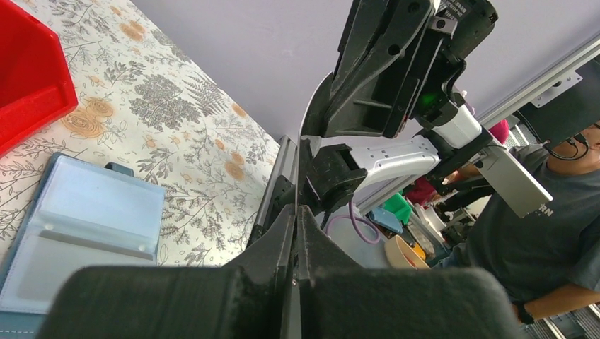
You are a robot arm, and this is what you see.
Of the spot at [117, 91] and the spot at [340, 46], the one with the larger depth is the spot at [117, 91].
In this image, the depth of the spot at [83, 135] is roughly 312 millimetres.
Of the spot at [268, 243] and the spot at [467, 82], the camera is farther from the spot at [467, 82].
The distance from the camera to the spot at [402, 321] is 30 millimetres.
Relative to the camera, the spot at [428, 35] sits at a depth of 227 millimetres.
